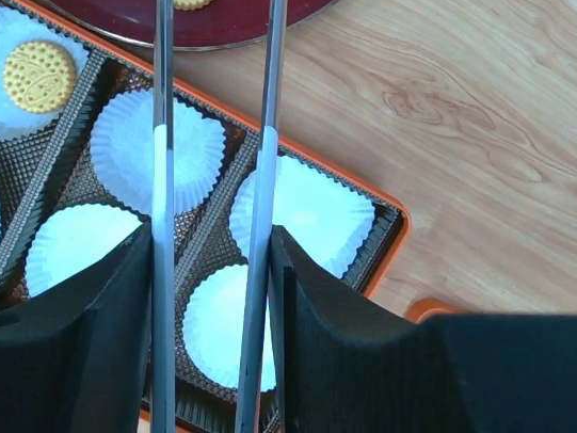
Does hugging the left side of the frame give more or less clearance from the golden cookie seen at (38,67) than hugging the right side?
less

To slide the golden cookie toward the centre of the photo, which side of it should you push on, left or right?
left

